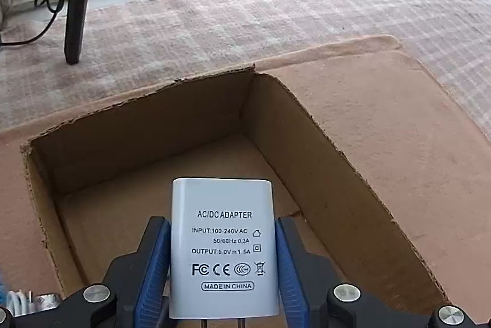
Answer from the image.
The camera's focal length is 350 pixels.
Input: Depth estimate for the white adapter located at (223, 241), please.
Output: I'd estimate 105 millimetres.
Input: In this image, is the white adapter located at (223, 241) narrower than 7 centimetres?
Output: yes
